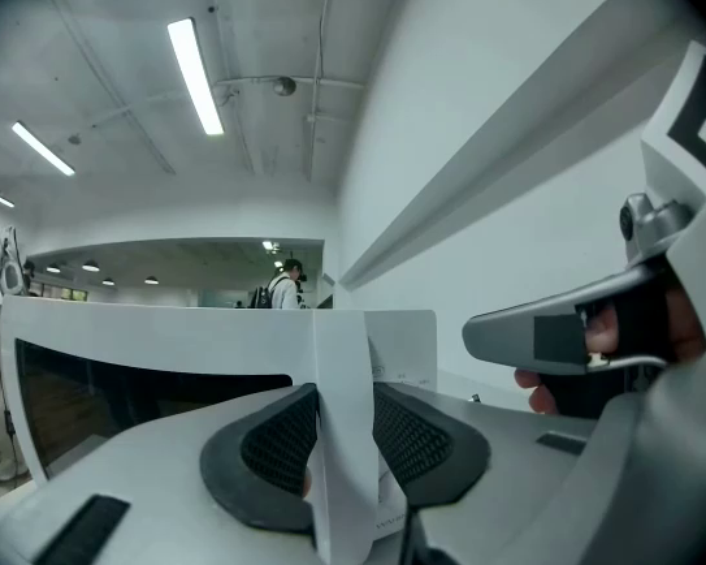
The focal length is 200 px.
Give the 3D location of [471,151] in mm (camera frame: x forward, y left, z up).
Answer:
(502, -371, 408)

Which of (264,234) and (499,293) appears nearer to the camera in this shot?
(499,293)

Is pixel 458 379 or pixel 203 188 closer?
pixel 458 379

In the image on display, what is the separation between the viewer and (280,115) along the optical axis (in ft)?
5.881

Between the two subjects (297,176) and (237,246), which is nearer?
(297,176)

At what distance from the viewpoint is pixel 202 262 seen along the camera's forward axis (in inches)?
180.86

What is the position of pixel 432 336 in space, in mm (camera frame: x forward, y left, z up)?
(161, -69, -46)

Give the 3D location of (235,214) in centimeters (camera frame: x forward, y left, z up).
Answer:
(255.1, 171.6, 102.3)

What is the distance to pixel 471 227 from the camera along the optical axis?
679mm

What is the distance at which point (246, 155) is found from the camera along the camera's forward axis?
235.6cm

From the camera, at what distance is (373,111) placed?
1233 millimetres

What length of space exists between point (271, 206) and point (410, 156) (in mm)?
2465

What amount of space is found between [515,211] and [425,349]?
0.611 metres

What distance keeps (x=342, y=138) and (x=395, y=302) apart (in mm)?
2076

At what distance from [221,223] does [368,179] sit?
2307mm

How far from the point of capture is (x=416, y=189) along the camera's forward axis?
2.490 feet

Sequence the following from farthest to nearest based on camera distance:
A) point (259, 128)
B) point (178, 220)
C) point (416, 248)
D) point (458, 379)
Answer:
1. point (178, 220)
2. point (259, 128)
3. point (416, 248)
4. point (458, 379)

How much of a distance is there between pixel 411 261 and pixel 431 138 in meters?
0.649

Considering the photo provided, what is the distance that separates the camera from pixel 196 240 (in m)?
2.430

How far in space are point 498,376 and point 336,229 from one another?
2.667 meters

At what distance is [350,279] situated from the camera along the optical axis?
2.371m

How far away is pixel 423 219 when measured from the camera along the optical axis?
97.5 cm

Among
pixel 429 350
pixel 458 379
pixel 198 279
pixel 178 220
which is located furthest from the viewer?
pixel 198 279
